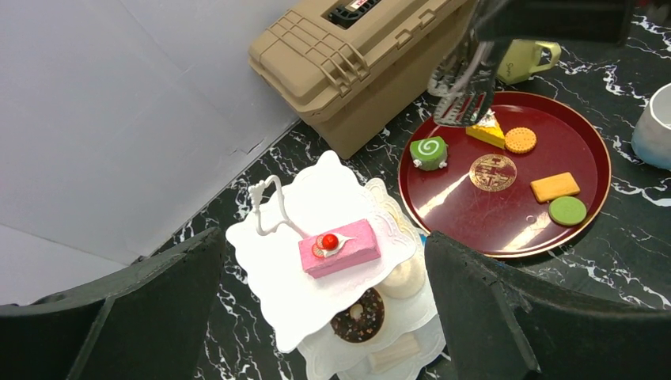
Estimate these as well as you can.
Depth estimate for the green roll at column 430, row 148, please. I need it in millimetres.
584 millimetres.
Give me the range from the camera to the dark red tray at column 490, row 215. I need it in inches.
20.8 inches.
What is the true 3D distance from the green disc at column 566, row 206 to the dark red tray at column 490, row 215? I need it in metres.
0.102 metres.
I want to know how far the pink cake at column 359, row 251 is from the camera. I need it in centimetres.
28.4 centimetres.
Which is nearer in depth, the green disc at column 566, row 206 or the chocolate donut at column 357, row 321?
The chocolate donut.
